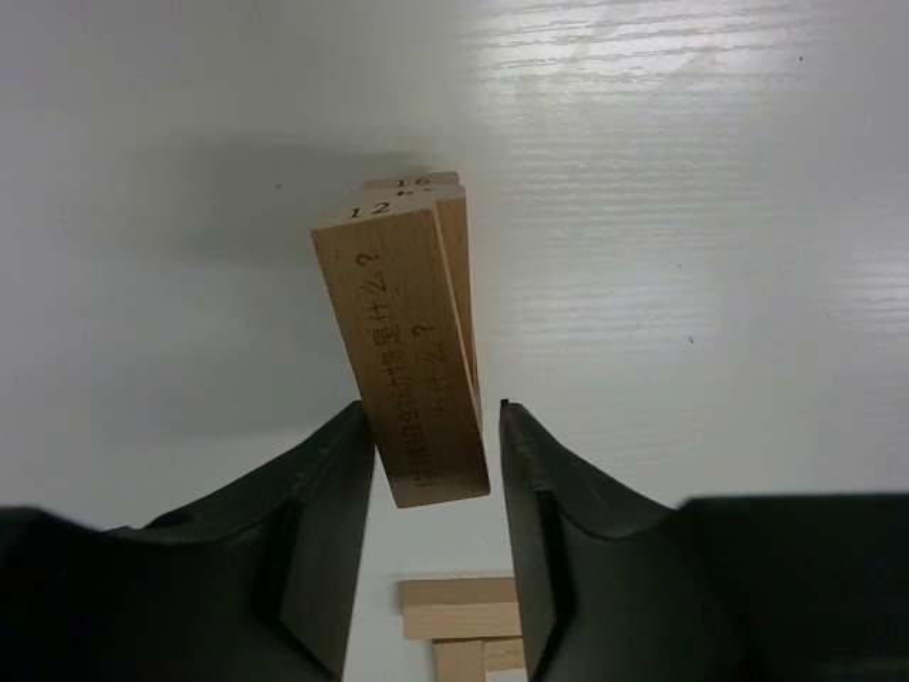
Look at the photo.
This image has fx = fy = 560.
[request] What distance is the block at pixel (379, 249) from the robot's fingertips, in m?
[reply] 0.056 m
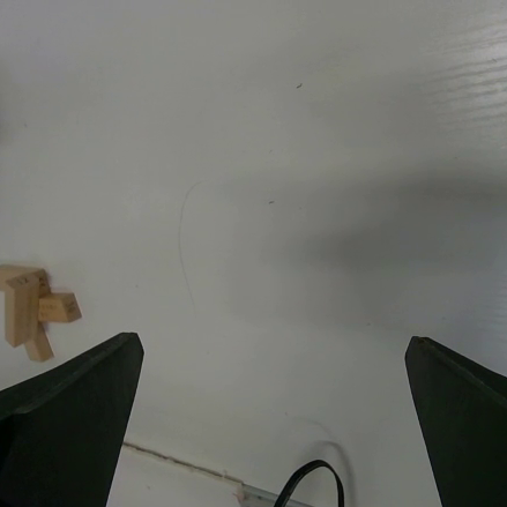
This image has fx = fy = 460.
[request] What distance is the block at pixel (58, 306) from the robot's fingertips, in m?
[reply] 0.331 m
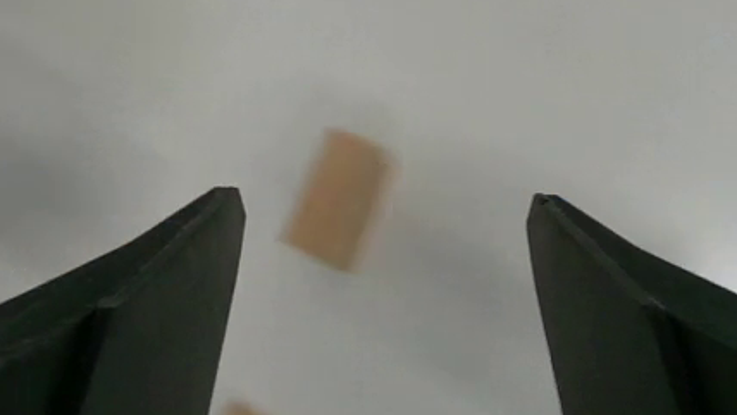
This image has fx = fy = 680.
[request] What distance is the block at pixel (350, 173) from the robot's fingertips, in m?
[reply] 0.300 m
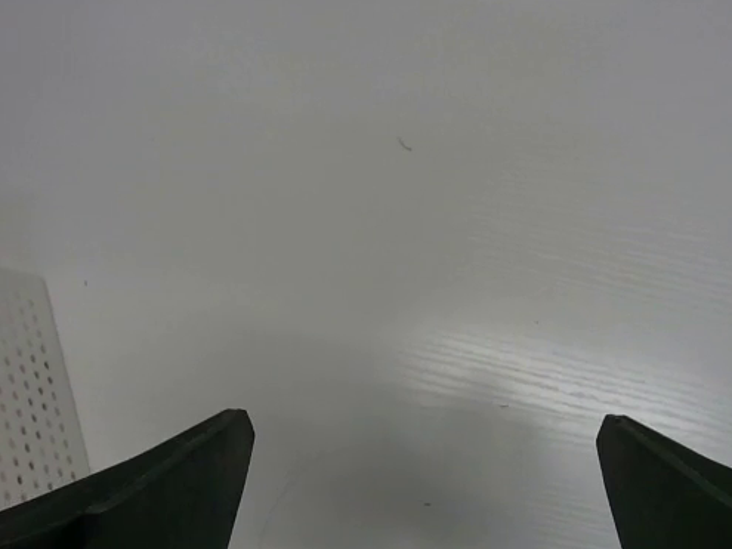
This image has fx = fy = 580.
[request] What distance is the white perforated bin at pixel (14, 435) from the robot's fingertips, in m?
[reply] 0.301 m
